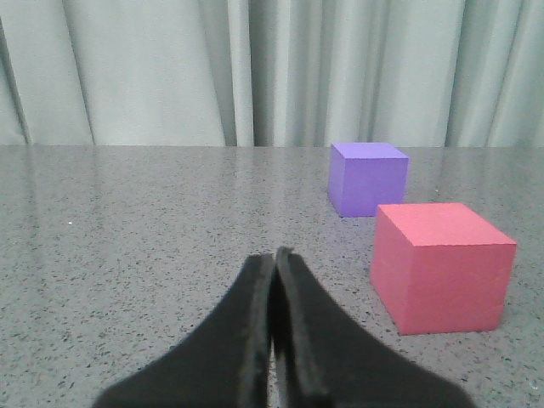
Question: What's the distance from my viewpoint to pixel <237, 376>, in centimeters? No need to be exact.
Answer: Depth: 6 centimeters.

Question: Camera-to-pixel <142, 32> range, in centimeters? No need to be exact.
Answer: Close to 59 centimeters.

Question: Nearer to camera: pixel <89, 293>, or pixel <515, 382>?
Answer: Closer: pixel <515, 382>

Question: Which one is more distant from the lens: pixel <107, 218> or pixel <328, 191>?
Answer: It would be pixel <328, 191>.

Question: Is the gap between the camera and pixel <167, 333> smaller than 17 centimeters?
Answer: No.

Question: Estimate the real-world distance between pixel <107, 218> and pixel <89, 293>. Report lengths in centimeters. No need to be exact.
Answer: Straight line: 12 centimeters.

Question: What distance separates pixel <167, 333> from pixel <515, 382>, in centimeters? No need to be exact.
Answer: approx 19 centimeters

